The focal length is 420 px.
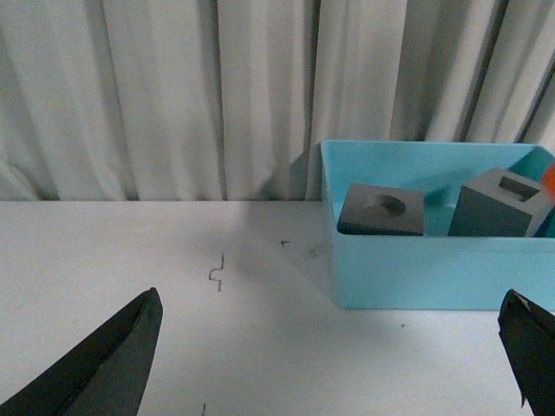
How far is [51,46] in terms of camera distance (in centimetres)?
50.0

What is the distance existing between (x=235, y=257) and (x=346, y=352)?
0.622 ft

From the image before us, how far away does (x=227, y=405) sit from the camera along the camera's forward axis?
0.360 meters

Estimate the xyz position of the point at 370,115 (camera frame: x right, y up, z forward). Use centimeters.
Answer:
(12.7, 12.7, 56.9)

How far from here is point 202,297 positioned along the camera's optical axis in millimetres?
471

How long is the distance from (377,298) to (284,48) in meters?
0.316

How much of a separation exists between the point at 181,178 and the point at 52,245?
0.636ft

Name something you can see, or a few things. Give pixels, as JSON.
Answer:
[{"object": "box", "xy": [451, 263]}]

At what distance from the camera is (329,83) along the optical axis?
530 mm

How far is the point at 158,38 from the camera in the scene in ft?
1.641

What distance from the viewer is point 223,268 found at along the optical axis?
514 millimetres

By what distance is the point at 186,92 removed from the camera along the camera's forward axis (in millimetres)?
548

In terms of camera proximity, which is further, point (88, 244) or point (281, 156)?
point (281, 156)

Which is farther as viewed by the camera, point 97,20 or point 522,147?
point 522,147

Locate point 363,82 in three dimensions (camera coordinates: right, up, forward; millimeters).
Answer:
(111, 162, 536)

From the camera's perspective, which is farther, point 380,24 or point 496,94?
point 496,94

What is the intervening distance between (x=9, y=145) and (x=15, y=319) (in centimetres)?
27.6

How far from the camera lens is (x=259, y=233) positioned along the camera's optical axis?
57.3 centimetres
